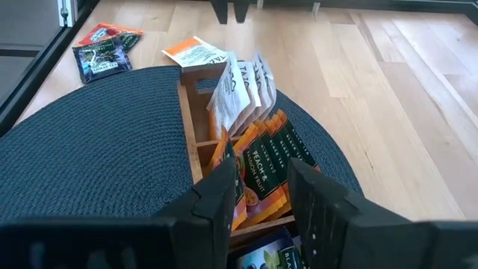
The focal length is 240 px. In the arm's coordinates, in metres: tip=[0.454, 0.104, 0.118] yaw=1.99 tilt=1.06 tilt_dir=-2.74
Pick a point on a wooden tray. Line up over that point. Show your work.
Wooden tray: pixel (193, 100)
Going straight down, the gripper lands at: (250, 234)
Gap right in the picture ~ -0.056 m
Gap up in the picture ~ 0.134 m
Picture right, in the arm's axes = (cos(yaw), sin(yaw)) = (cos(1.99), sin(1.99)) = (-0.407, 0.913)
Picture up, in the arm's axes = (-sin(yaw), cos(yaw)) = (-0.913, -0.407)
Move = gap right * picture right + gap up * picture up = -0.056 * (-0.407, 0.913) + 0.134 * (-0.913, -0.407) = (-0.100, -0.106) m
Goal = tip + move = (0.454, 0.104) + (-0.100, -0.106) = (0.354, -0.002) m
Length of the move = sqrt((-0.100)**2 + (-0.106)**2) = 0.146 m
Lined up to begin with (within 0.02 m)? 0.146 >= 0.02, so no
